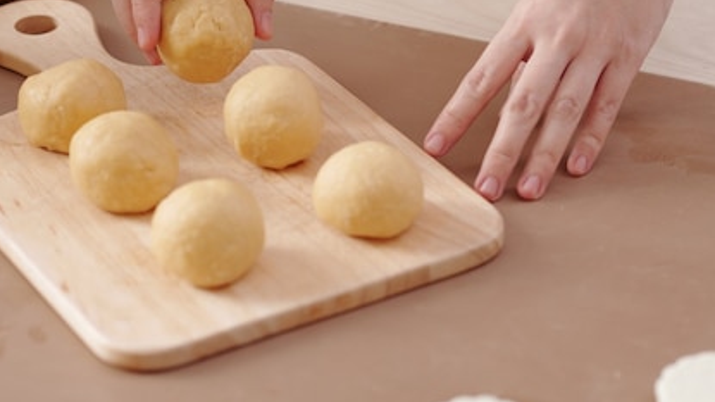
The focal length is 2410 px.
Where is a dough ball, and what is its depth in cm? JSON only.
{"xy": [209, 232], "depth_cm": 100.6}
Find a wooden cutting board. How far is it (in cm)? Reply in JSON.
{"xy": [119, 252], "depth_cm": 104.5}
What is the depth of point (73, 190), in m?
1.086
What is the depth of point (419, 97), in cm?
118.0
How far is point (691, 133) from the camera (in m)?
1.153
